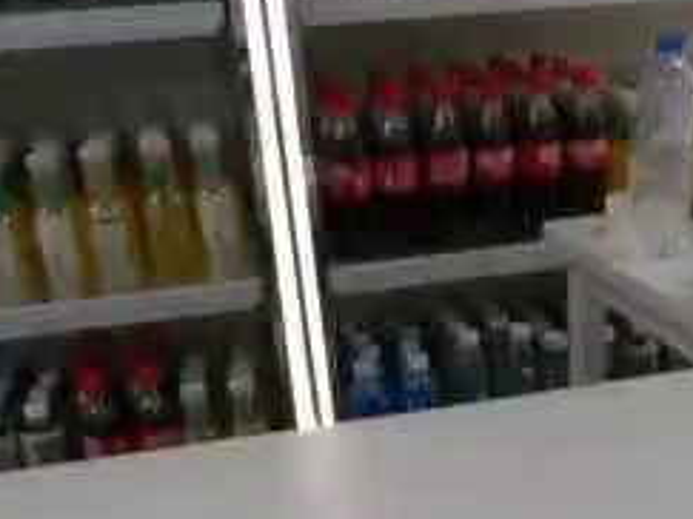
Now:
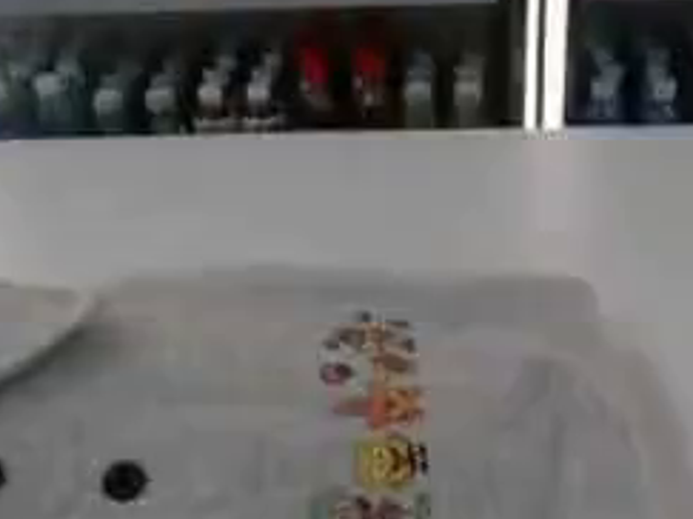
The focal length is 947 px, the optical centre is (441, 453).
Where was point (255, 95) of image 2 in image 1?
[33, 413]
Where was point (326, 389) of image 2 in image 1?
out of view
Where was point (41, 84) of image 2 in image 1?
out of view
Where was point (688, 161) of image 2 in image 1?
[420, 443]
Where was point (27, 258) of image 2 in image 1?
out of view
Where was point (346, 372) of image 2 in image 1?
out of view
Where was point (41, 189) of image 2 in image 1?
out of view
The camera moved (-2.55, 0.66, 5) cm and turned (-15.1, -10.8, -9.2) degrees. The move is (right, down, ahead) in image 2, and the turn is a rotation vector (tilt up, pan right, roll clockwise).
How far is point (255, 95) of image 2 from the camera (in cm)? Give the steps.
Same point in image 1: (33, 413)
Lens distortion: small
Corrected for the turn = (33, 413) rotated by (15.1, 10.8, 9.2) degrees = (246, 113)
Parallax in y = 113 - 95 = 18 px
Pixels from centre = 113 - 453 = -340 px
Depth = (focal length · move down - pixels from centre · move ahead) / parallax = (947 · 0.66 - (-340) · 5) / 18 = (625.02 - (-1700)) / 18 = 2325.02 / 18 = 129.2 cm
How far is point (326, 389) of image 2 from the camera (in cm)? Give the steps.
Same point in image 1: out of view, so can't triangulate
Depth by eye ≈ 30.1 cm
